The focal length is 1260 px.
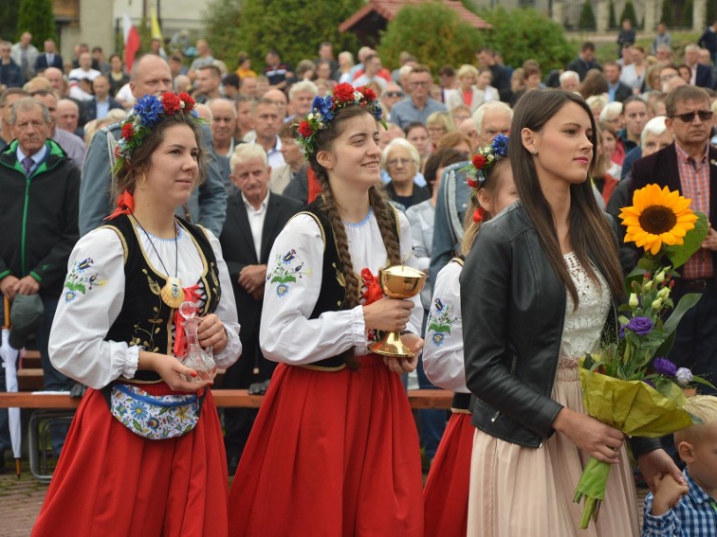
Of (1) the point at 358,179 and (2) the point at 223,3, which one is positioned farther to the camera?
(2) the point at 223,3

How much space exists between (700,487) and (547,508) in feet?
4.18

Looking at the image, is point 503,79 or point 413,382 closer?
point 413,382

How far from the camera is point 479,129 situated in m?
7.97

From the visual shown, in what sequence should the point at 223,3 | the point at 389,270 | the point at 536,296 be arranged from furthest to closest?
the point at 223,3 → the point at 389,270 → the point at 536,296

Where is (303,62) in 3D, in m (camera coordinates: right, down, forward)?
(-0.92, -3.48, 21.26)

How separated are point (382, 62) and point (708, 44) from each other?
318 inches

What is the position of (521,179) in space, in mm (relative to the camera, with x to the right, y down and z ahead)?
(539, -296, 4175)

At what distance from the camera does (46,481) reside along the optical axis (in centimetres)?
827

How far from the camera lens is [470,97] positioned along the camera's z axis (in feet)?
55.3

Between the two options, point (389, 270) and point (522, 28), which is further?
point (522, 28)

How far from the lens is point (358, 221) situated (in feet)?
18.3

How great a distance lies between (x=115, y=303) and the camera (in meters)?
4.99

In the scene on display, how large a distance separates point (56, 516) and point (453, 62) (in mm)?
19578

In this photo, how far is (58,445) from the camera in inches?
341

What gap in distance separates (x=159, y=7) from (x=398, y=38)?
23032 mm

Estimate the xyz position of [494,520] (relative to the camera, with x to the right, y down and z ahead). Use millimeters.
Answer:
(445, 825, 4121)

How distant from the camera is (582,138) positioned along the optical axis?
4127 millimetres

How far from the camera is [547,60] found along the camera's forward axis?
26.2m

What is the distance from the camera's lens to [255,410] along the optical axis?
347 inches

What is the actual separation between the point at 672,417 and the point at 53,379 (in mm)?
5666

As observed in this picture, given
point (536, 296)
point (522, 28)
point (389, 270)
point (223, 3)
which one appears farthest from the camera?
point (223, 3)

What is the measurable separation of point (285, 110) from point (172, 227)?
30.9 feet
